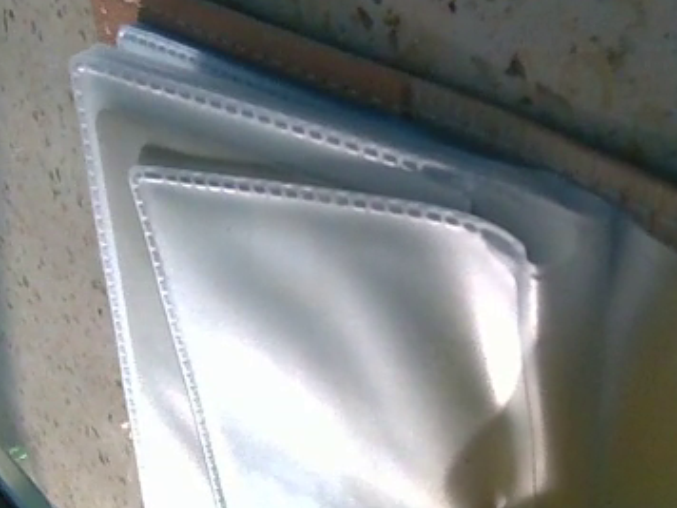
- How far back from the lens is point (x=333, y=373)? Roughly is fine. Answer in a sentence.
- The picture puts point (x=333, y=373) at a depth of 9 centimeters.
- How far back from the lens is point (x=111, y=77)? Roughly is fine. Answer in a sentence.
- The picture puts point (x=111, y=77) at a depth of 9 centimeters.
- How far back from the lens is point (x=459, y=42)? Roughly is fine. Answer in a sentence.
- The picture puts point (x=459, y=42) at a depth of 7 centimeters.
- How far back from the lens is point (x=191, y=263)? Roughly is fine. Answer in a sentence.
- The picture puts point (x=191, y=263) at a depth of 10 centimeters.
- How far back from the lens is point (x=172, y=383)? Roughly is fine. Answer in a sentence.
- The picture puts point (x=172, y=383) at a depth of 12 centimeters.
- How far back from the lens is point (x=438, y=181)? Roughly is fine. Answer in a sentence.
- The picture puts point (x=438, y=181) at a depth of 7 centimeters.
